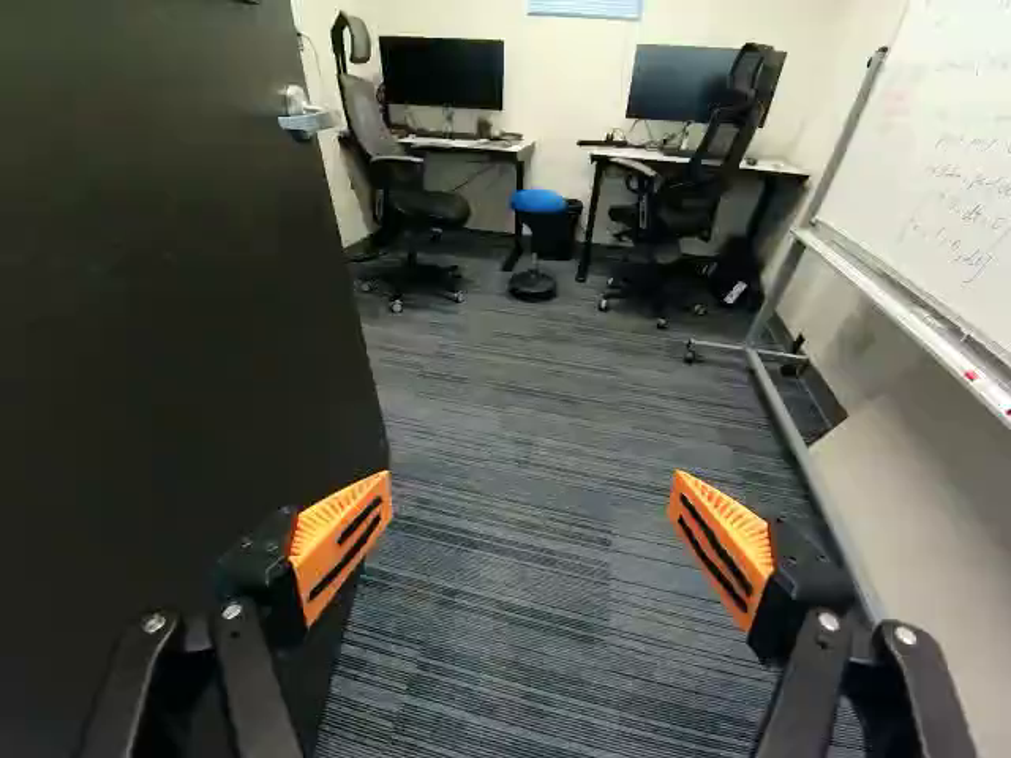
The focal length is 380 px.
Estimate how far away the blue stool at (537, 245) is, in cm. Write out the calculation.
Physical size ≈ 60.5 cm
Endpoints: (536, 300), (539, 190)
Apparent size = √((539 - 536)² + (300 - 190)²) = 110 px
Distance from the camera = focal length × physical size / apparent size = 380 × 60.5 / 110 = 209.0 cm
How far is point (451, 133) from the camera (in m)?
2.630
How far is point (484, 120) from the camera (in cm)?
261.0
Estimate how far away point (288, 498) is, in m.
0.650
